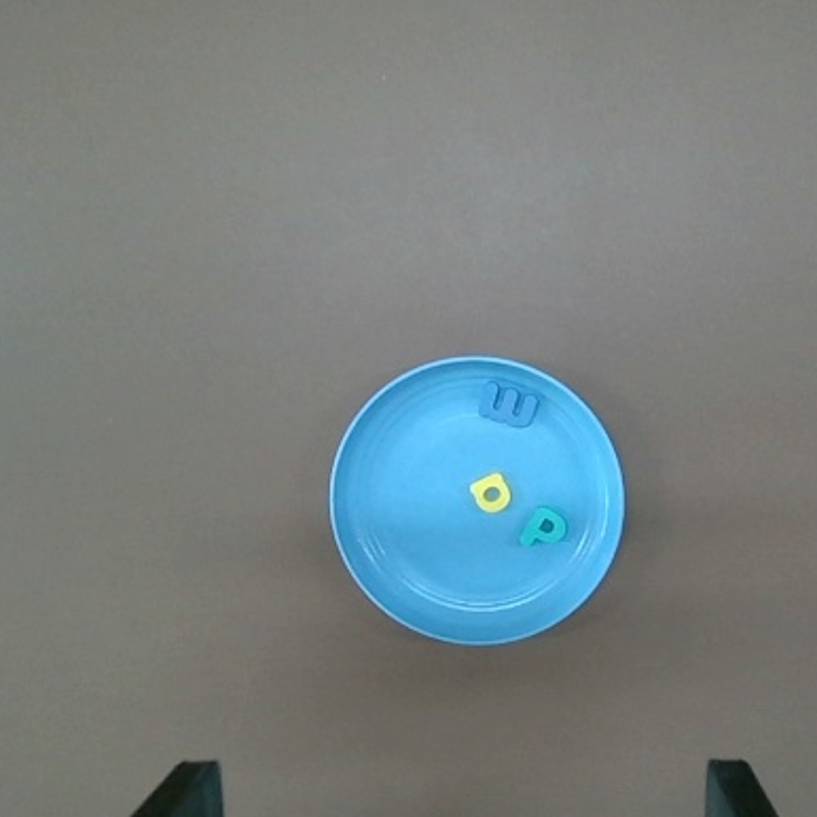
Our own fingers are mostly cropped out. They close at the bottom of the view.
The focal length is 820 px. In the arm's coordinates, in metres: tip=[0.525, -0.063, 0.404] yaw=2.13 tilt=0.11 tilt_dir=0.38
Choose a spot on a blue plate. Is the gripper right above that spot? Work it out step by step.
Blue plate: at (477, 489)
Spot straight below the gripper: (514, 444)
Gap right in the picture ~ -0.027 m
Gap up in the picture ~ -0.032 m
Picture right, in the arm's axes = (cos(yaw), sin(yaw)) = (cos(2.13), sin(2.13)) = (-0.531, 0.848)
Picture up, in the arm's axes = (-sin(yaw), cos(yaw)) = (-0.848, -0.531)
Move = gap right * picture right + gap up * picture up = -0.027 * (-0.531, 0.848) + (-0.032) * (-0.848, -0.531) = (0.041, -0.006) m
Goal = tip + move = (0.525, -0.063) + (0.041, -0.006) = (0.566, -0.069) m
Distance to move = sqrt(0.041**2 + (-0.006)**2) = 0.041 m
Lined up (within 0.02 m)? 0.041 >= 0.02, so no
